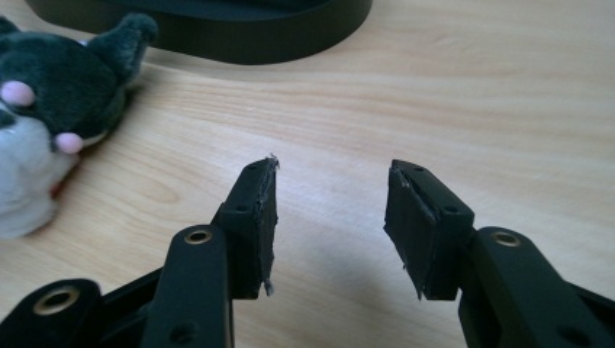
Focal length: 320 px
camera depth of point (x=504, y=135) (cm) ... 15.6
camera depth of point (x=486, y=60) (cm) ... 18.5
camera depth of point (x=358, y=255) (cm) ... 13.0
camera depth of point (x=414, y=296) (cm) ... 12.0
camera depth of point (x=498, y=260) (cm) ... 6.2
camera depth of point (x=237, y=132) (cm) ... 17.0
